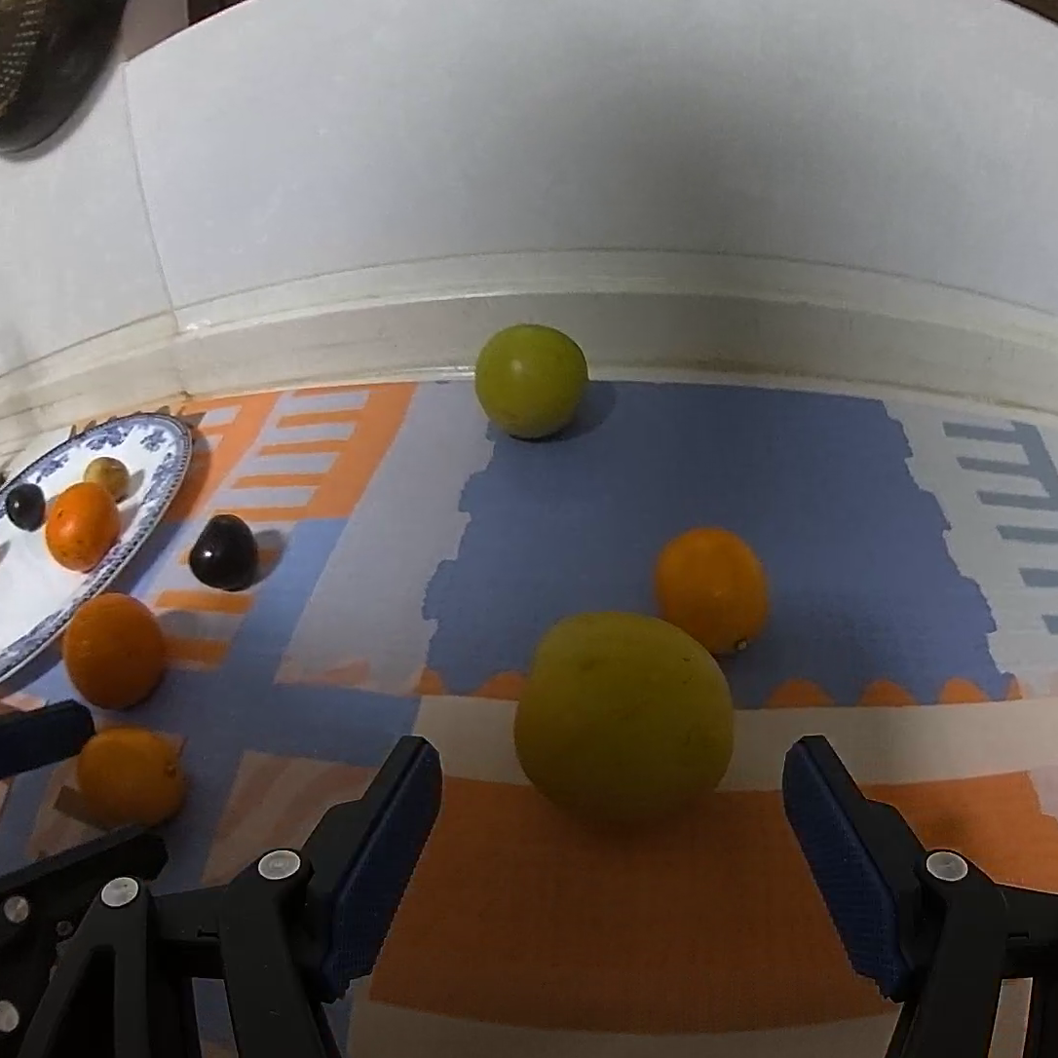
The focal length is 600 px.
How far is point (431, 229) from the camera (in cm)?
26.9
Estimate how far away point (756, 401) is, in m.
0.274
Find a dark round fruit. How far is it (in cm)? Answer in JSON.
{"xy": [226, 546], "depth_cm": 18.5}
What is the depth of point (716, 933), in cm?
11.9
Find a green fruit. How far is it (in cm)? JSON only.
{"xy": [622, 735], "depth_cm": 11.4}
